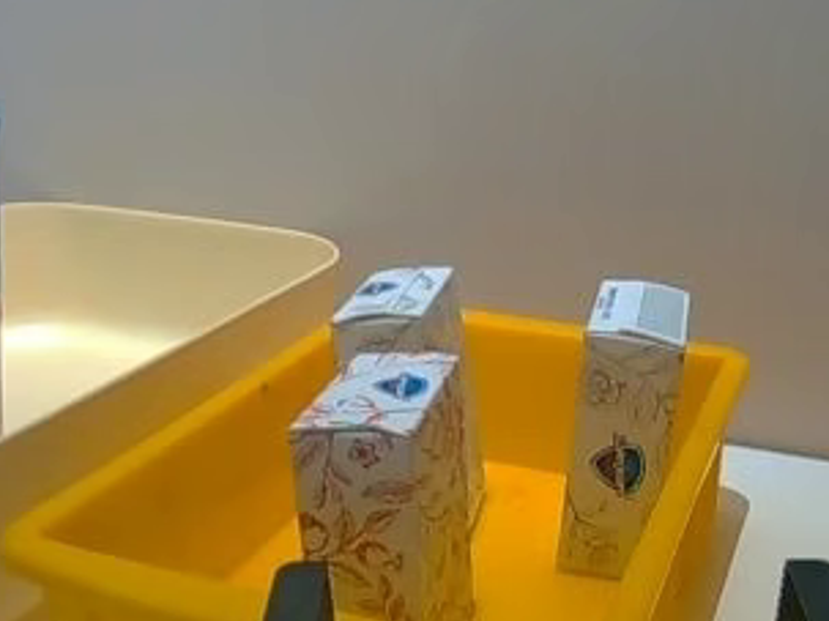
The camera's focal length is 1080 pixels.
- Before I go further, how long is the carton near (636, 337) in millimetres?
- 112 mm.
- How wide is the carton near (636, 337) where the fingers would close on it in millimetres?
- 34 mm.
